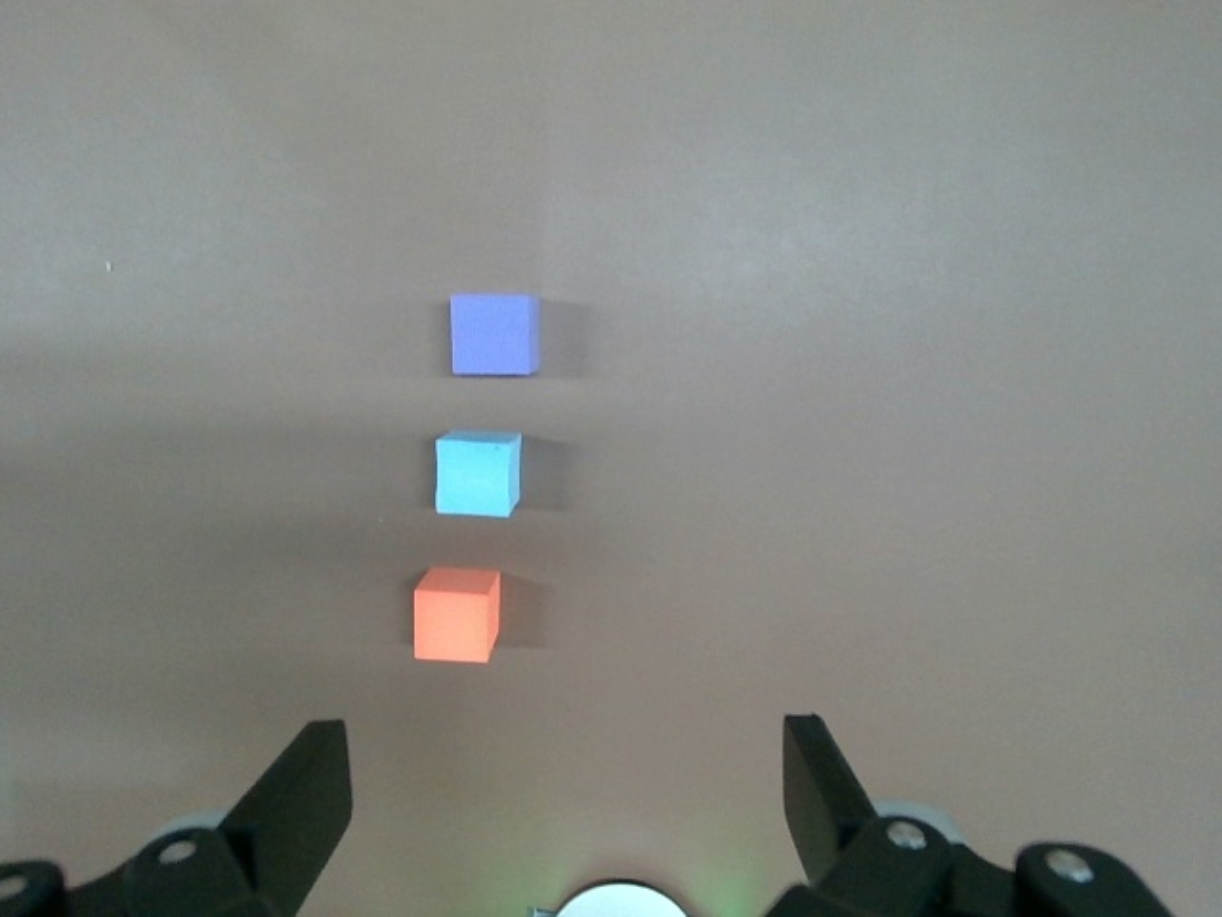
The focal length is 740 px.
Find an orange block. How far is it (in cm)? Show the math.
Pixel: (455, 612)
Endpoints: (457, 568), (457, 661)
Span in the image = 661 - 568 = 93 px
True span ≈ 8.0 cm
Depth = focal length × true span / span in the image = 740 × 8.0 / 93 = 63.7 cm
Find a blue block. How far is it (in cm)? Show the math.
Pixel: (474, 476)
Endpoints: (476, 516), (479, 433)
Span in the image = √((479 - 476)² + (516 - 433)²) = 83 px
True span ≈ 6.5 cm
Depth = focal length × true span / span in the image = 740 × 6.5 / 83 = 58.0 cm
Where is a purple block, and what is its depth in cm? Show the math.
Pixel: (493, 335)
Endpoints: (451, 335), (539, 335)
Span in the image = 539 - 451 = 88 px
True span ≈ 6.7 cm
Depth = focal length × true span / span in the image = 740 × 6.7 / 88 = 56.3 cm
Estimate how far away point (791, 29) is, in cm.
56.6
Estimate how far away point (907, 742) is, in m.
0.679
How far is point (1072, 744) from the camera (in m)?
0.673
